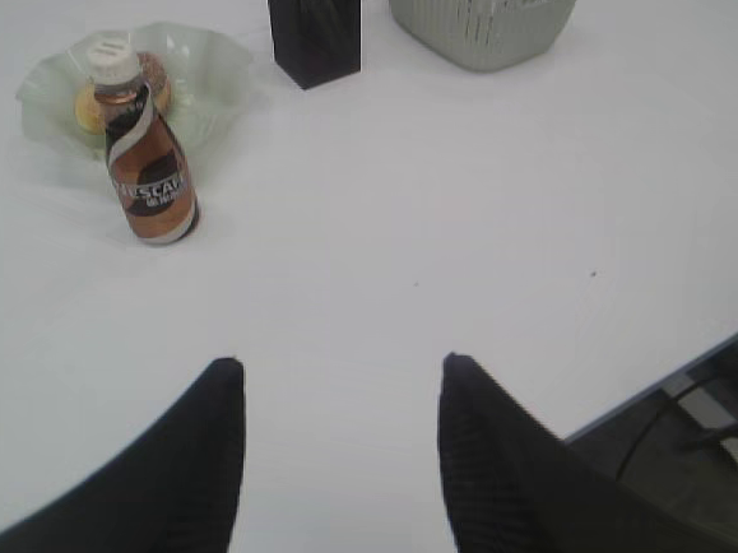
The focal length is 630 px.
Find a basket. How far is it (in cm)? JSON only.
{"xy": [490, 9], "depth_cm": 60.2}
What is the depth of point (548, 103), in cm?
62.5
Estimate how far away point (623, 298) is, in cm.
45.8
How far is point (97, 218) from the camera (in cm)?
53.6
